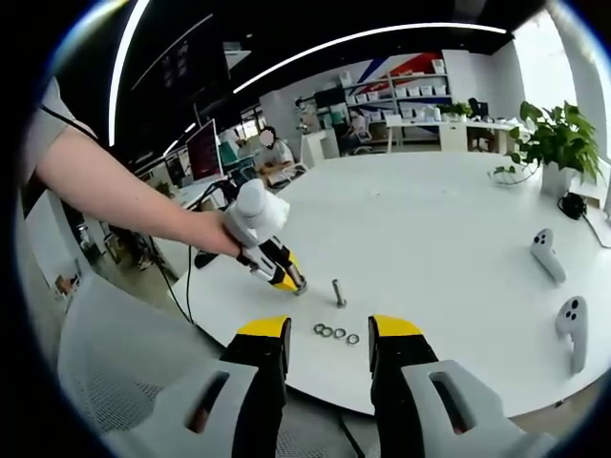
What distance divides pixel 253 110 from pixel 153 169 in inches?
133.40

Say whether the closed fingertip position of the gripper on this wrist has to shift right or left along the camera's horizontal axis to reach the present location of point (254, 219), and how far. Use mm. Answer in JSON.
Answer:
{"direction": "left", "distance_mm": 92}

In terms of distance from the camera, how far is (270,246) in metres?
0.34

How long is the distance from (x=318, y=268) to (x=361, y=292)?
116mm

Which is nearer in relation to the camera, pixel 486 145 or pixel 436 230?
pixel 436 230

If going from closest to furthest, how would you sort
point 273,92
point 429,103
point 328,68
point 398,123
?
point 398,123
point 429,103
point 328,68
point 273,92

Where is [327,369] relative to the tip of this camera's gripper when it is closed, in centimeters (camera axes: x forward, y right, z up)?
(10.1, -0.3, -13.7)

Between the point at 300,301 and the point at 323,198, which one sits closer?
the point at 300,301

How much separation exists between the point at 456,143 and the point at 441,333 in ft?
9.81

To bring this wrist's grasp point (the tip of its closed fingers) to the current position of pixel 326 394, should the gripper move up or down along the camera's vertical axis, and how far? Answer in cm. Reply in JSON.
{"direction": "down", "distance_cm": 15.8}

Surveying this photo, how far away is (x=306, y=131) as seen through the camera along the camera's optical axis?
4334mm

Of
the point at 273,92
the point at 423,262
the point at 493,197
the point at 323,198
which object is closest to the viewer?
the point at 423,262

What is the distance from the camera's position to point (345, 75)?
4443mm

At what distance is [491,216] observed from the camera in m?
0.39

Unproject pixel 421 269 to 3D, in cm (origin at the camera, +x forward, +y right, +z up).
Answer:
(33.7, 18.5, -7.5)

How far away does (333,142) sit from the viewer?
3.94 m

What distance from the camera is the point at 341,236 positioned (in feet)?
1.63

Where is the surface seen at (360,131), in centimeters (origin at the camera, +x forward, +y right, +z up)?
(422.2, 89.7, 225.7)

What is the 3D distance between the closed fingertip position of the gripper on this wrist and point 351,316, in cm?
19.3

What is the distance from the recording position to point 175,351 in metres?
0.28

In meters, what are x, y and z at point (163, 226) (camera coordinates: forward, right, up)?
(0.207, -0.208, 0.003)

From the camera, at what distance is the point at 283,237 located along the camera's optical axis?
0.57 meters

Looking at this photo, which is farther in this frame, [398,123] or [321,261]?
[398,123]

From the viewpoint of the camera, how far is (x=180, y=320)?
36.4cm

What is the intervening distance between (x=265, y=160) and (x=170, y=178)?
11.635ft

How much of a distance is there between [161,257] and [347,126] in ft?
13.77

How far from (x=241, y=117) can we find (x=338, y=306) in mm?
6408
